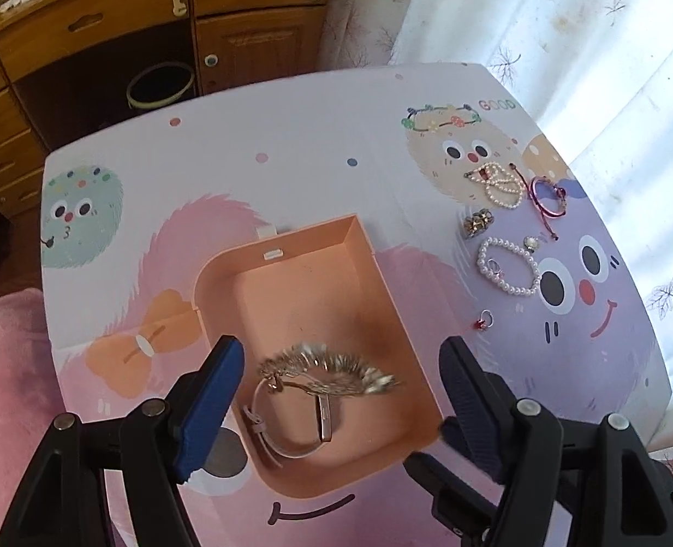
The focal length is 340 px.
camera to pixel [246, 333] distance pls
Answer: 254 mm.
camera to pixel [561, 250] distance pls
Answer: 344 mm.
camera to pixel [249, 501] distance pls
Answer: 210 mm.
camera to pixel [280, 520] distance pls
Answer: 208 mm.
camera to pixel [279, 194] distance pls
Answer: 304 mm.
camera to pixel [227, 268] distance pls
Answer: 245 mm.
